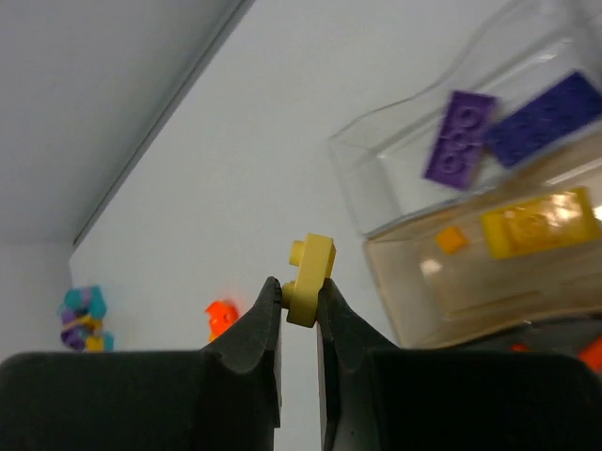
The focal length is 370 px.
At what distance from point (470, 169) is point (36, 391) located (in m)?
0.256

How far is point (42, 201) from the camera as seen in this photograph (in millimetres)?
765

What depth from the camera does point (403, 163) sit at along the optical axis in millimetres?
304

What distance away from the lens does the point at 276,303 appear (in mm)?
111

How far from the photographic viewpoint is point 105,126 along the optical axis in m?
0.621

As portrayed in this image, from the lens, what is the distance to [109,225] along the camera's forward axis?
0.734 m

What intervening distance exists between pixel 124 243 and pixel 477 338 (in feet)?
2.111

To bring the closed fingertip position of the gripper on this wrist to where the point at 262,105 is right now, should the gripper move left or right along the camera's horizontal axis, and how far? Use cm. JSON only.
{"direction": "left", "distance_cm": 4.6}

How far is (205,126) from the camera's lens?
0.495m

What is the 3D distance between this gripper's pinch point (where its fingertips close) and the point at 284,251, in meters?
0.255

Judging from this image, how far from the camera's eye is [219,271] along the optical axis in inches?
19.10

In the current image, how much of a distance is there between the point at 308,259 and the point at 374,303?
0.201 meters

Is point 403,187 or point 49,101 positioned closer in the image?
point 403,187

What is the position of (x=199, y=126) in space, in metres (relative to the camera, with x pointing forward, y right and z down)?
(0.504, -0.145, -0.139)

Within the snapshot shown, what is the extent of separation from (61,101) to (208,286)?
14.00 inches

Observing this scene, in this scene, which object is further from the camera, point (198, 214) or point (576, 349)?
point (198, 214)

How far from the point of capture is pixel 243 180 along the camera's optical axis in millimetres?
445

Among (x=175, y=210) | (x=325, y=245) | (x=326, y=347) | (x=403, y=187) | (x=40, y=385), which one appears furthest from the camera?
(x=175, y=210)

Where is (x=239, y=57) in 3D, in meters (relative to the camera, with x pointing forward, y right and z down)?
(0.442, -0.080, -0.205)

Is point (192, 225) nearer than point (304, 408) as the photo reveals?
No

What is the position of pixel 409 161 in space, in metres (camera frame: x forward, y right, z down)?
(0.301, 0.085, -0.054)

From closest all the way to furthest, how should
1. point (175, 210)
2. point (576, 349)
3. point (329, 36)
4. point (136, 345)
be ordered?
point (576, 349), point (329, 36), point (175, 210), point (136, 345)

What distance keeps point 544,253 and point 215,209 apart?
1.215 ft

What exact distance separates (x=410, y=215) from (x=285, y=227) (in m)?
0.187

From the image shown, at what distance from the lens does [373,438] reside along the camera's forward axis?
46 mm

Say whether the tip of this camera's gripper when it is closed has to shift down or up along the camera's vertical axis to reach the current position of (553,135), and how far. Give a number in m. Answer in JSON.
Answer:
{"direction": "up", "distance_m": 0.077}

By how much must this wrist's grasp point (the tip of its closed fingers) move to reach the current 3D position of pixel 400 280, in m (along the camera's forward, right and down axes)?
(0.116, 0.070, 0.014)
